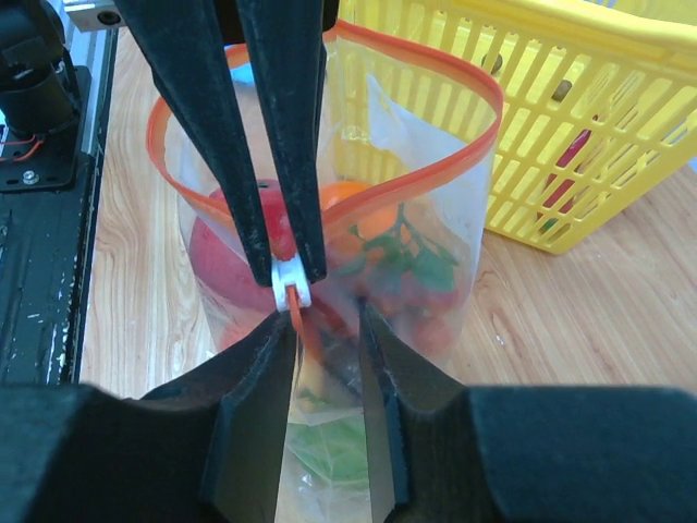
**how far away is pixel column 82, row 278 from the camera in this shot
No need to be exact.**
0.37 m.

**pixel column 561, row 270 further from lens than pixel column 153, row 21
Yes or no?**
Yes.

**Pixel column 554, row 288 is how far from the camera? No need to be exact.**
0.42 m.

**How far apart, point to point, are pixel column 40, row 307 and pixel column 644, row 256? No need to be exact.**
0.59 m.

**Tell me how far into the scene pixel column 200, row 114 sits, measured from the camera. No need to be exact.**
0.09 m.

